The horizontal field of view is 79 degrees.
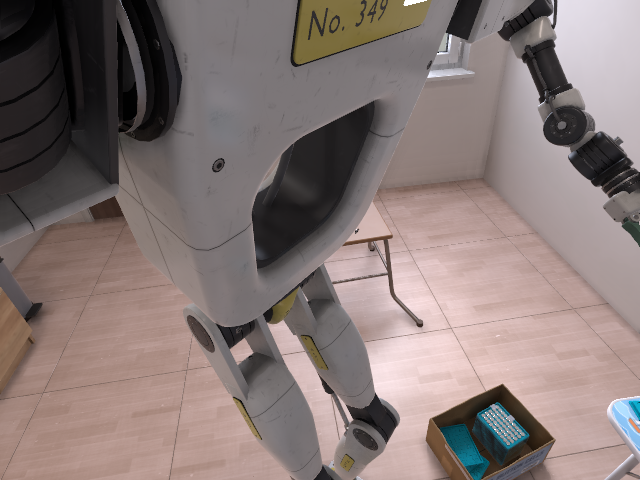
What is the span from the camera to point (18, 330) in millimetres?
1764

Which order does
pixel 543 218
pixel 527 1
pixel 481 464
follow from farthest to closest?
1. pixel 543 218
2. pixel 481 464
3. pixel 527 1

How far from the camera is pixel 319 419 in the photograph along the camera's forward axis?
1481 mm

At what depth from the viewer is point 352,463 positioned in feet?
3.280

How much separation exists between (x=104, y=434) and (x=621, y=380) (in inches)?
79.24

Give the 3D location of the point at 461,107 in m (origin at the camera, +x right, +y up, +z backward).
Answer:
(0.944, 0.884, -2.606)

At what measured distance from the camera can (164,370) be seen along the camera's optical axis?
1.708 meters

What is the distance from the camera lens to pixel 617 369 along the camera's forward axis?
1571mm

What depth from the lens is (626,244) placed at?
1.716 m

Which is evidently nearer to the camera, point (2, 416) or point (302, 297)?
point (302, 297)

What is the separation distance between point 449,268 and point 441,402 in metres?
0.819

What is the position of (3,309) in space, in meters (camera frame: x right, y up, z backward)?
(-1.371, -0.301, -1.691)

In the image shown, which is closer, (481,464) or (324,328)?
(324,328)

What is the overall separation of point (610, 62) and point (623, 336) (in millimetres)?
1189

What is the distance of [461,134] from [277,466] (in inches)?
91.94

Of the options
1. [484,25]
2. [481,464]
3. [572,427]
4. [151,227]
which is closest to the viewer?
[151,227]

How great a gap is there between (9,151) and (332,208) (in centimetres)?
45.5

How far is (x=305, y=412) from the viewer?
2.347 ft

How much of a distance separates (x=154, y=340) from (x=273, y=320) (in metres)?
1.359

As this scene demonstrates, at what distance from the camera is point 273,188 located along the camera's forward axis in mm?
596

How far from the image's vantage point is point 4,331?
1.683 metres

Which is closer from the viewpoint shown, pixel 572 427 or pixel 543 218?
pixel 572 427

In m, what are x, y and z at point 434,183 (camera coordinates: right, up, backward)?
(0.855, 0.422, -2.916)
